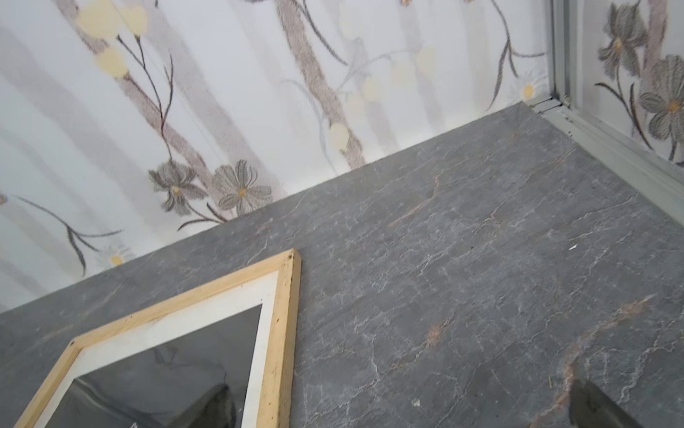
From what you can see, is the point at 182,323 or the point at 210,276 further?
the point at 210,276

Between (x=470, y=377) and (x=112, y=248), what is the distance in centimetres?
70.7

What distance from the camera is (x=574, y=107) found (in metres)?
0.51

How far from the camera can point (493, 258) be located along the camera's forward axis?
0.33 metres

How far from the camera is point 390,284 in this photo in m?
0.37

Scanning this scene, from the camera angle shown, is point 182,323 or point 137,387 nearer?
point 137,387

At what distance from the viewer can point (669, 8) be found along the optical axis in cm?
29.8

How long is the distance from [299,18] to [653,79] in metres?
0.48

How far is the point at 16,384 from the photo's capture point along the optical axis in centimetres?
55.3

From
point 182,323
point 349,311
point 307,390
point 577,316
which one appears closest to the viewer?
point 577,316

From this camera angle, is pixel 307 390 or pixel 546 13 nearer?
pixel 307 390

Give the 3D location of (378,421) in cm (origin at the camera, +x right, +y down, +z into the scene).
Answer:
(3.2, 15.9, 27.3)

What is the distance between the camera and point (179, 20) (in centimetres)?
52.3

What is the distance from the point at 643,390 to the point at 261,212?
1.829 ft

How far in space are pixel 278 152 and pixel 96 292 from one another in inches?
14.98

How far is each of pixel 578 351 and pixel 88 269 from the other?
0.84 m

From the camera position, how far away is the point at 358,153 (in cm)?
61.7

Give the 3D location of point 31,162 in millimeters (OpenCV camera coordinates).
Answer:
(-486, -78, 635)

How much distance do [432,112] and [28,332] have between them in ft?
2.48

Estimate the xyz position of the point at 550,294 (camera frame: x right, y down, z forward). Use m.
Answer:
(0.189, 0.069, 0.276)

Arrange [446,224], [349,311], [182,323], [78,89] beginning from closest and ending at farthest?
1. [349,311]
2. [446,224]
3. [182,323]
4. [78,89]

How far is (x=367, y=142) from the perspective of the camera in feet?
1.99

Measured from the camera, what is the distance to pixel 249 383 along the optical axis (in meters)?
0.35
